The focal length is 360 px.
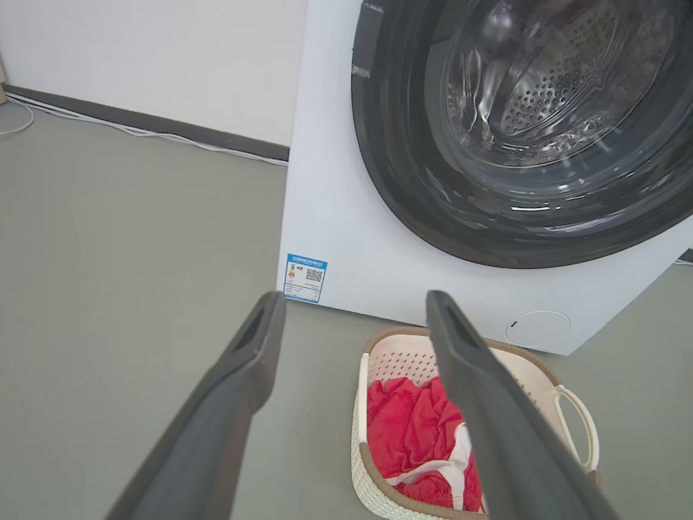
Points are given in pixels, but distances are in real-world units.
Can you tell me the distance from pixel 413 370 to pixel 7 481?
54.2 cm

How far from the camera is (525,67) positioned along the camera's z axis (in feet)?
1.336

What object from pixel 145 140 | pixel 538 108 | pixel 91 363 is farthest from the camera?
pixel 145 140

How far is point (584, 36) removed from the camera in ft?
1.229

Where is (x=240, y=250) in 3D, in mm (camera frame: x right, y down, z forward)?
(-224, -19, 760)

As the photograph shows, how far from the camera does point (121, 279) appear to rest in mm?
649

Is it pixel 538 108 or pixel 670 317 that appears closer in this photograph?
pixel 538 108

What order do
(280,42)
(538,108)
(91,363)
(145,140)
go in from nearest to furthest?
1. (538,108)
2. (91,363)
3. (280,42)
4. (145,140)

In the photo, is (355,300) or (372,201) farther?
(355,300)

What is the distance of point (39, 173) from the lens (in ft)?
2.655

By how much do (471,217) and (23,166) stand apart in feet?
3.275

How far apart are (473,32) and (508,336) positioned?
0.523m

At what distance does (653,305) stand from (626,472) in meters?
0.549

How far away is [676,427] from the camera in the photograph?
0.644 m

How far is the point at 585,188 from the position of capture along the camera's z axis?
0.462 metres

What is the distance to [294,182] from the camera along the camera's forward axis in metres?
0.490

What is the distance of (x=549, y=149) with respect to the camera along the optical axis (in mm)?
465

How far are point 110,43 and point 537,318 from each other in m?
1.194

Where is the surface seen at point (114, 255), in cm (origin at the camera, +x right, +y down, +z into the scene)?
(-44.6, -0.9, 68.6)

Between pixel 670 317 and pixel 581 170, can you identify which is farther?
pixel 670 317

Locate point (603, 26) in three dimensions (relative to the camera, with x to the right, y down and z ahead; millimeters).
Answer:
(289, -263, 363)

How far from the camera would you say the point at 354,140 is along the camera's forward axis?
437 millimetres

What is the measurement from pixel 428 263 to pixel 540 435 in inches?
20.32
